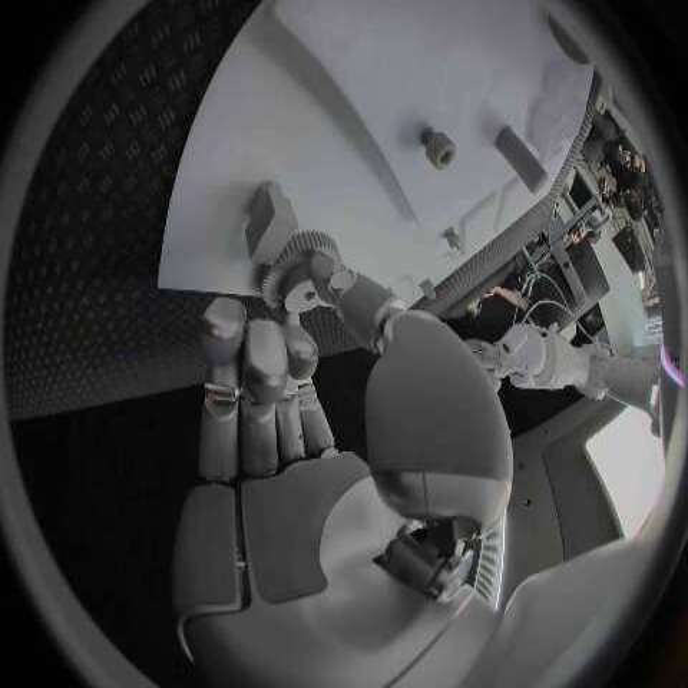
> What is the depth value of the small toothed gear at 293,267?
Around 11.5 centimeters.
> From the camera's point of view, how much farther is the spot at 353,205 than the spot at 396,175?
Estimated 2.4 centimeters.
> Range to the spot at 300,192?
Roughly 8.6 centimeters from the viewpoint.
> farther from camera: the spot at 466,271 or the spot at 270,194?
The spot at 466,271 lies farther out.
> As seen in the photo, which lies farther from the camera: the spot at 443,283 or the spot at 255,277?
I think the spot at 443,283.
